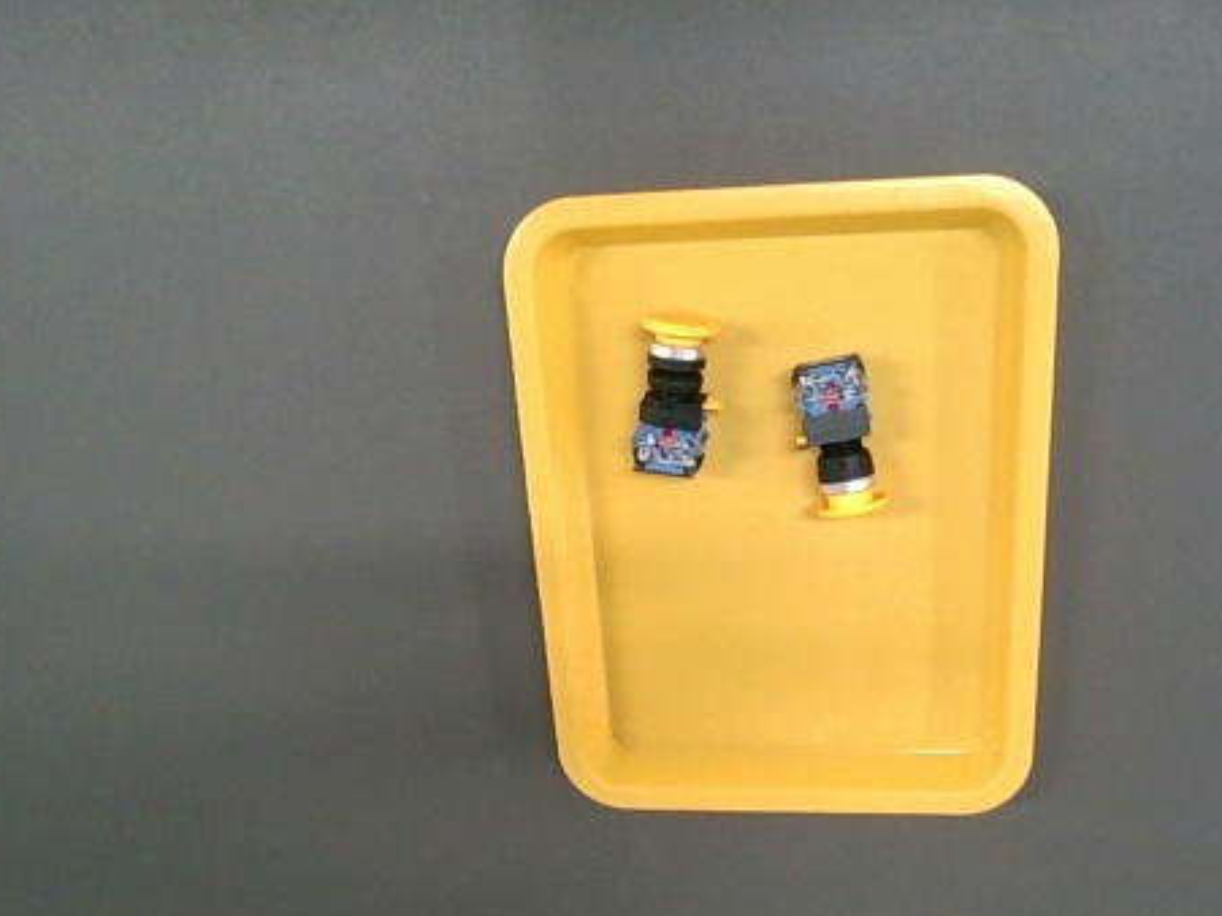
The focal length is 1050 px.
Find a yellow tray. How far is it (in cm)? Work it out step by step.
Location: (762, 657)
Opposite edges: (781, 188), (781, 808)
Size in the image = 808 - 188 = 620 px
Actual size: about 33.4 cm
Depth = focal length * actual size / size in the image = 1050 * 33.4 / 620 = 56.6 cm
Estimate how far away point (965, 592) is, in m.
0.571
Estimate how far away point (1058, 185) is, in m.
0.498
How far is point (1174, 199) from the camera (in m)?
0.494
